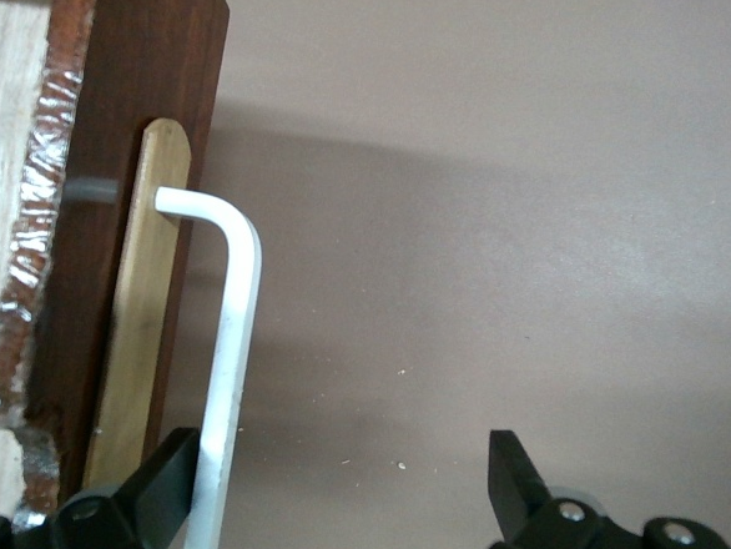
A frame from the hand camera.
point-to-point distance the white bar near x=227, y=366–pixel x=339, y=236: 16.3 cm
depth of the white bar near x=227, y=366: 13.8 cm
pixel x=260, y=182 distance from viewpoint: 29.6 cm
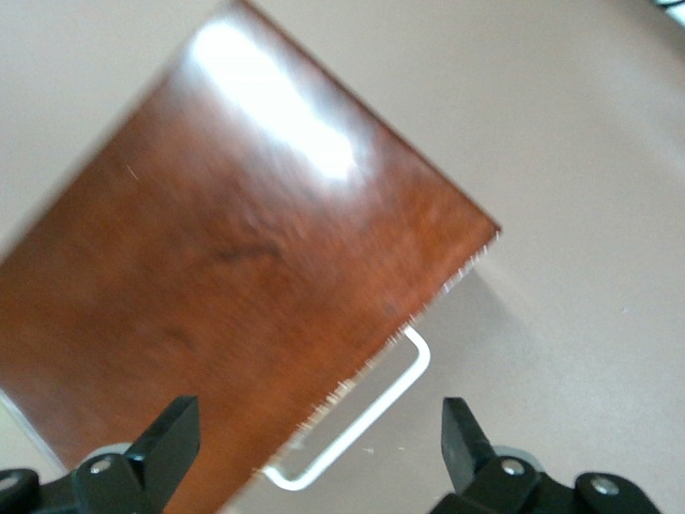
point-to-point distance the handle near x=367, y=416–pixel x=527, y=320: 20.9 cm
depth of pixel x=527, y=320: 45.9 cm
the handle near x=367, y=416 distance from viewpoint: 47.6 cm
